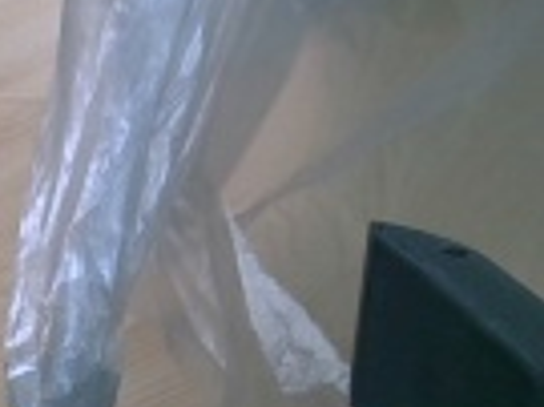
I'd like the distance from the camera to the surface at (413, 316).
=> 0.093 m
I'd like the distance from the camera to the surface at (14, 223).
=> 0.258 m
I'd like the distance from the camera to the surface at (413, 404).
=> 0.092 m
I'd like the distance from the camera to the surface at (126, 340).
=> 0.234 m
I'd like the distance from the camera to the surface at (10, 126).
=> 0.285 m
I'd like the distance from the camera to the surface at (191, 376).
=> 0.229 m
